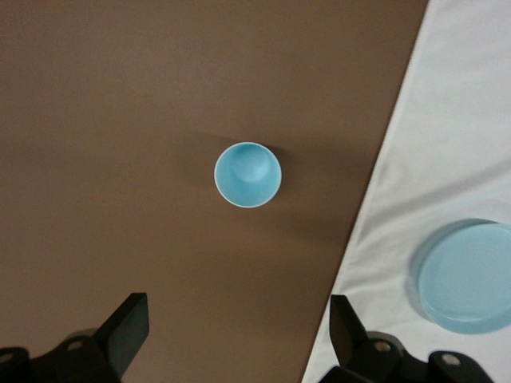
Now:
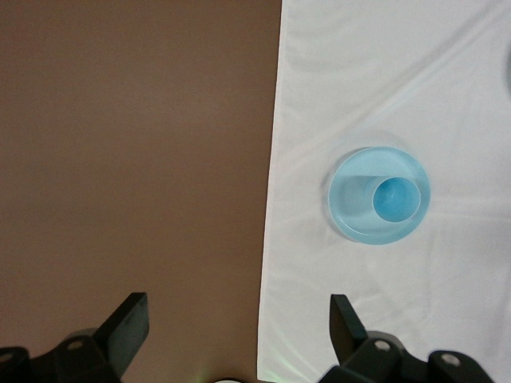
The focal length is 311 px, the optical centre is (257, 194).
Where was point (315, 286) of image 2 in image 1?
hidden
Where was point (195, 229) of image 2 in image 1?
[243, 281]
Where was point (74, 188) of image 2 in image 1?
[89, 206]
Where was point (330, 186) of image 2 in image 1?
[423, 257]
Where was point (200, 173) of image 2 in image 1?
[265, 215]
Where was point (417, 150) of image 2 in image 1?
out of view
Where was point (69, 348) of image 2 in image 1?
on the gripper
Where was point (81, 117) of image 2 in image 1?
[113, 113]
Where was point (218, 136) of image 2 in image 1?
[299, 173]
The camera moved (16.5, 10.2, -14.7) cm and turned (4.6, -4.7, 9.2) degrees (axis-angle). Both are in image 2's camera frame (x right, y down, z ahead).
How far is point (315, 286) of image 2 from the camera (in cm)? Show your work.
In image 1: hidden, so can't triangulate
Depth ≈ 61.8 cm
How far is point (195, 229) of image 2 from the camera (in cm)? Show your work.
In image 1: (243, 281)
Lens distortion: small
Corrected for the turn = (243, 281) rotated by (-4.6, 4.7, -9.2) degrees = (285, 308)
Parallax in x = 285 - 195 = 90 px
Pixels from centre = 285 - 257 = 28 px
Depth = (focal length * move right - pixels from centre * move ahead) / parallax = (311 * 16.5 - 28 * (-14.7)) / 90 = (5131.5 - (-411.6)) / 90 = 5543.1 / 90 = 61.6 cm
